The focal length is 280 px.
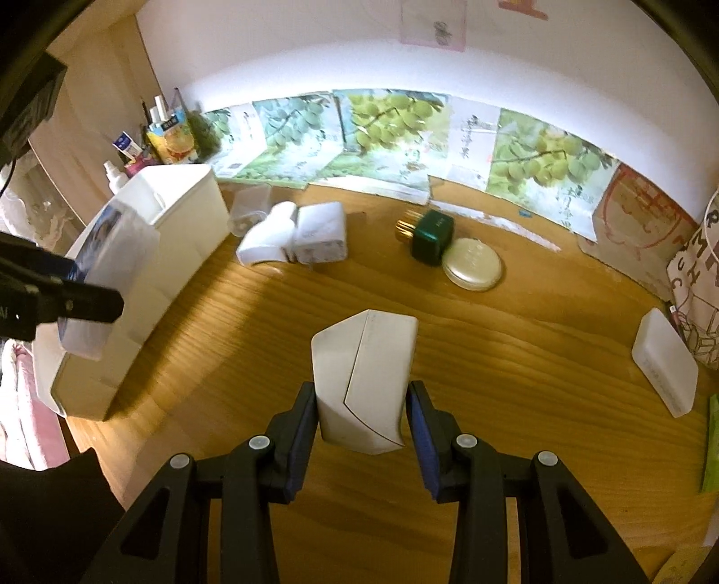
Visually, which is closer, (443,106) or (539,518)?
(539,518)

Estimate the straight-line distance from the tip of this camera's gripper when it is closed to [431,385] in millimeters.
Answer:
75

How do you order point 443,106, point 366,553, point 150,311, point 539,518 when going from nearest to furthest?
point 539,518
point 366,553
point 150,311
point 443,106

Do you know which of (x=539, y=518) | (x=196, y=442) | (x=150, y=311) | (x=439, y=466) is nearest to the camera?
(x=539, y=518)

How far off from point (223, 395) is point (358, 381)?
14.9cm

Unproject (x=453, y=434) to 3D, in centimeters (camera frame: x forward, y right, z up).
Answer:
(8.0, 2.9, -3.7)

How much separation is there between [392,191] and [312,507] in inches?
12.30

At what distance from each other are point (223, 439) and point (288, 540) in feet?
0.297

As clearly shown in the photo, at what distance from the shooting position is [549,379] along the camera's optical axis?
177 millimetres

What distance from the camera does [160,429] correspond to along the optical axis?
0.183 metres

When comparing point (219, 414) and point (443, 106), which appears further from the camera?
point (443, 106)

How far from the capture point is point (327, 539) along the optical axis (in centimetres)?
14.0

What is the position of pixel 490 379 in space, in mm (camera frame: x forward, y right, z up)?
(184, 92, -45)

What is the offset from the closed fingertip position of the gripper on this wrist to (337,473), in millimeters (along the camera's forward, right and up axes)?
(34, -19, -67)

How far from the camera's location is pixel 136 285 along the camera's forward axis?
0.631 ft

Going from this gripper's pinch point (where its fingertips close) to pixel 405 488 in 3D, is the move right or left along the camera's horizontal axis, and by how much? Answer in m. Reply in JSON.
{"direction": "right", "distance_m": 0.026}

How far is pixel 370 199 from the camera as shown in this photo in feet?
0.953

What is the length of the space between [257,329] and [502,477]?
210mm

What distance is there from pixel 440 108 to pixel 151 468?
478 mm

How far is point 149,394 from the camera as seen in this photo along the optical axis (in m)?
0.199

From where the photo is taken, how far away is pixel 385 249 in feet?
0.827

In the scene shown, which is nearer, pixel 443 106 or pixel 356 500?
pixel 356 500

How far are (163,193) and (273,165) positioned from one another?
0.627ft

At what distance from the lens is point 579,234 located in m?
0.242

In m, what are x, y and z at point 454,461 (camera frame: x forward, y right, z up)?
(0.071, 0.027, -0.042)

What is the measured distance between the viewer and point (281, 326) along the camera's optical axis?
22.2 centimetres

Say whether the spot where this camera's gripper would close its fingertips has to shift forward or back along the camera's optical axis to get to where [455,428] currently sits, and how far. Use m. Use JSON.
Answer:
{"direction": "back", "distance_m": 0.047}
